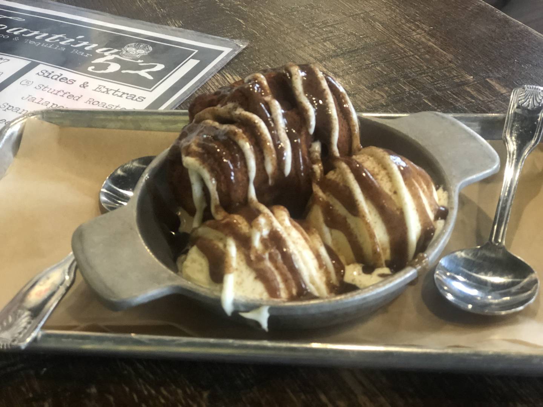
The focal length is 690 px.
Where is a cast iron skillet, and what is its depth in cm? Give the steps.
Position in the image: (153, 268)
Edge pixels: (85, 278), (498, 167)
Size in the image = √((498 − 85)² + (278 − 167)²) = 428 px
True size ≈ 17.5 cm
Depth = focal length × true size ÷ size in the image = 690 × 17.5 ÷ 428 = 28.2 cm
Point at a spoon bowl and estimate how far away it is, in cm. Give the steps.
Position in the image: (487, 280)
Edge pixels: (435, 272), (538, 287)
Size in the image = √((538 − 435)² + (287 − 272)²) = 104 px
True size ≈ 4.5 cm
Depth = focal length × true size ÷ size in the image = 690 × 4.5 ÷ 104 = 29.9 cm
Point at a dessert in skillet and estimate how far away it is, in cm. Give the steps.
Position in the image: (293, 192)
Edge pixels: (174, 144), (426, 244)
Size in the image = √((426 − 174)² + (244 − 144)²) = 271 px
True size ≈ 11.7 cm
Depth = focal length × true size ÷ size in the image = 690 × 11.7 ÷ 271 = 29.8 cm
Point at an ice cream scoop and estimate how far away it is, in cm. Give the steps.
Position in the image: (260, 257)
Edge pixels: (189, 250), (342, 266)
Size in the image = √((342 − 189)² + (266 − 250)²) = 154 px
True size ≈ 6.3 cm
Depth = focal length × true size ÷ size in the image = 690 × 6.3 ÷ 154 = 28.2 cm
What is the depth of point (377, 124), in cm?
34.3
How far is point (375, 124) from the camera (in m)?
0.344
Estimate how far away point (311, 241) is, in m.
0.294
